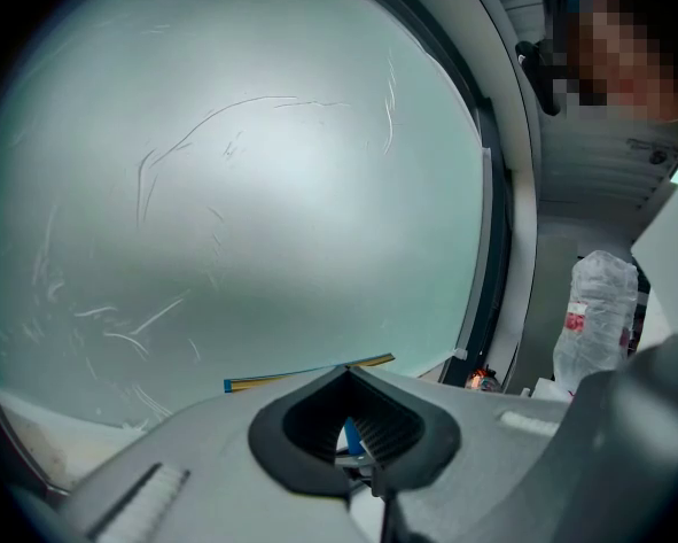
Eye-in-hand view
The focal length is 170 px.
The surface at [425, 133] sits 36.9 centimeters from the camera.
Checking the surface at [282, 330] against the surface at [411, 362], the one with less depth is the surface at [282, 330].
From where the picture was taken, the surface at [460, 134] is about 52.8 centimeters away.
The z-distance from the camera to the surface at [437, 202] is 43.0 centimeters.
In the real scene, the surface at [411, 362] and the surface at [460, 134] are separated by 90.3 centimeters, point to point.
Out of the surface at [265, 194] and the surface at [449, 222], the one further from the camera is the surface at [449, 222].
